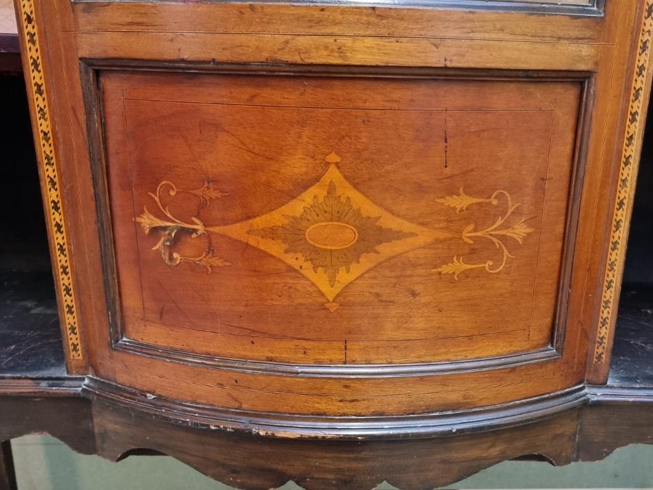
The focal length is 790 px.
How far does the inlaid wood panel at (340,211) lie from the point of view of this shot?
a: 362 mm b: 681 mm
b: 681 mm
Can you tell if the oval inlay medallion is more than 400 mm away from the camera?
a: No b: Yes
b: Yes
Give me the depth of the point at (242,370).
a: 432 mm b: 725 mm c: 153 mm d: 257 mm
b: 725 mm
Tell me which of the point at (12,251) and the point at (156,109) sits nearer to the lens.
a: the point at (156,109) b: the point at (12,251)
a: the point at (156,109)
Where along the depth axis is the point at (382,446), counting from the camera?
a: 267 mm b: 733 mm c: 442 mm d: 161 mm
b: 733 mm
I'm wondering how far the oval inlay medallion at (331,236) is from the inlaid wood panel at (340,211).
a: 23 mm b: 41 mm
a: 23 mm
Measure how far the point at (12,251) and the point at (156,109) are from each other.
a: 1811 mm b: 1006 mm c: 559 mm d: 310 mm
c: 559 mm
